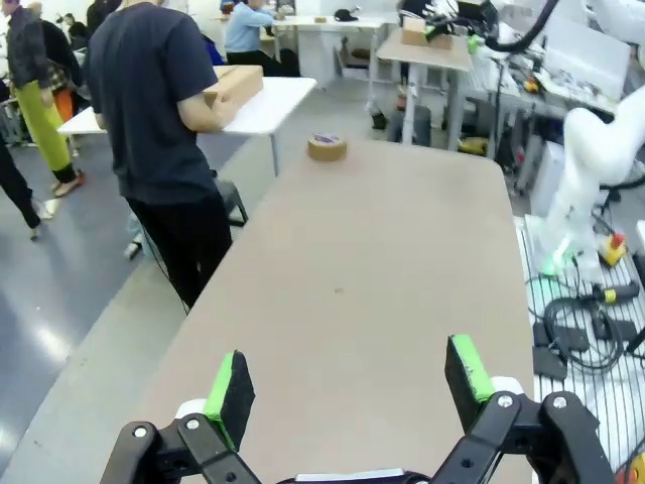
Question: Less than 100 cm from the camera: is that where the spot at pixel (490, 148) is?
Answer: nope

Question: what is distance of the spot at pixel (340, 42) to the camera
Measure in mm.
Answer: about 3867 mm

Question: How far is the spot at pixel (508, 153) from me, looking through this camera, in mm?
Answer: about 2397 mm

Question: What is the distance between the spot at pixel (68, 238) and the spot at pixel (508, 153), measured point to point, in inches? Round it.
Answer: about 127 in

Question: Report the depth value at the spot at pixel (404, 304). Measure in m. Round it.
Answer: about 0.62 m

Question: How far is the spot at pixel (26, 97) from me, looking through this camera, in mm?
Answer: about 1905 mm

